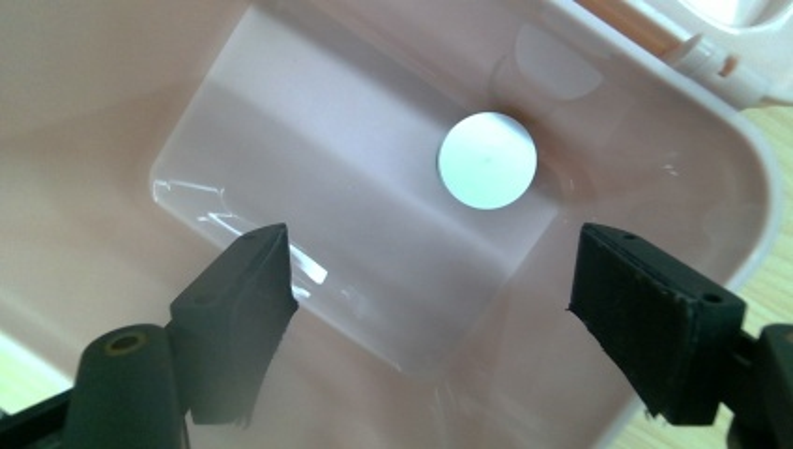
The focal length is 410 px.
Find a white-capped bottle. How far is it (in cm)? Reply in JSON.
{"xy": [487, 161], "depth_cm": 17.0}
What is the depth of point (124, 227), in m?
0.196
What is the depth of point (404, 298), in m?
0.234
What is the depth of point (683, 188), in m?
0.129
